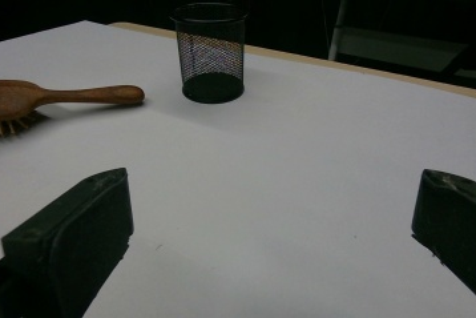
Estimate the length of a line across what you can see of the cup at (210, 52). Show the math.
Physical size ≈ 7.7 cm
Edges: (178, 52), (243, 52)
Size in the image = 243 − 178 = 65 px
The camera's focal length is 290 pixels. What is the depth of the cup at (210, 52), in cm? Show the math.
Depth = focal length × physical size ÷ size in the image = 290 × 7.7 ÷ 65 = 34.4 cm
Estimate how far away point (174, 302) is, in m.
0.17
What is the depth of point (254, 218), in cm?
22.4
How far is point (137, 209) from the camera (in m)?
0.23
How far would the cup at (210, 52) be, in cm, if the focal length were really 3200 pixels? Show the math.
Depth = focal length × physical size ÷ size in the image = 3200 × 7.7 ÷ 65 = 379.1 cm
